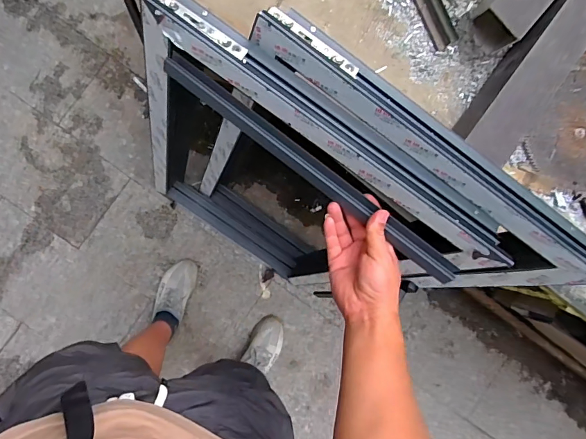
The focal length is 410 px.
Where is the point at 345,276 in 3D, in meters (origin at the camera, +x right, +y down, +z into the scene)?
(0.069, 0.077, 0.558)

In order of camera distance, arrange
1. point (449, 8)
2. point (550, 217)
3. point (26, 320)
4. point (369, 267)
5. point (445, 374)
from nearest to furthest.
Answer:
point (369, 267) → point (550, 217) → point (449, 8) → point (26, 320) → point (445, 374)

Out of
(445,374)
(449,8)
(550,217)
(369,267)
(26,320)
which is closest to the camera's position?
(369,267)

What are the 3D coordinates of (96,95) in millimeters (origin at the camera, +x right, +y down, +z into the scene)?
(-657, -414, 1308)

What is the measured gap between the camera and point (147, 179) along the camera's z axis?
4.394 ft

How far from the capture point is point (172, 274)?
1.303 meters

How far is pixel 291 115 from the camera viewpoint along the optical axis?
0.532m

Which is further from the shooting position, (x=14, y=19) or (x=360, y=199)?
(x=14, y=19)

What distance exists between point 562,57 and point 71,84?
132.5 cm

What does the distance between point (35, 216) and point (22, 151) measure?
0.218m

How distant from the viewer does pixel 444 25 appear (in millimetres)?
790

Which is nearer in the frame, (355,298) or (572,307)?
(355,298)

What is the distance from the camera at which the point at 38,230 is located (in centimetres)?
126.3

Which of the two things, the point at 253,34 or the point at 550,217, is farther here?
the point at 550,217

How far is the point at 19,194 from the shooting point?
124.9 centimetres

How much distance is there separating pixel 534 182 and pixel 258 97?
577mm

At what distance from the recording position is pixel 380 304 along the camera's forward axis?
1.687 ft

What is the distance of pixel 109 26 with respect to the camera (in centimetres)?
133.1

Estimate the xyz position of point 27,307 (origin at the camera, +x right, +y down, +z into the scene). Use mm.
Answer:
(-862, 285, 1248)

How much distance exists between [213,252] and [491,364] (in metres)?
1.092

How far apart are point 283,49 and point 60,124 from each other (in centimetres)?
107.1

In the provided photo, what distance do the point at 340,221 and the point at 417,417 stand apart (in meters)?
0.256

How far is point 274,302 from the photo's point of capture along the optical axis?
55.30 inches
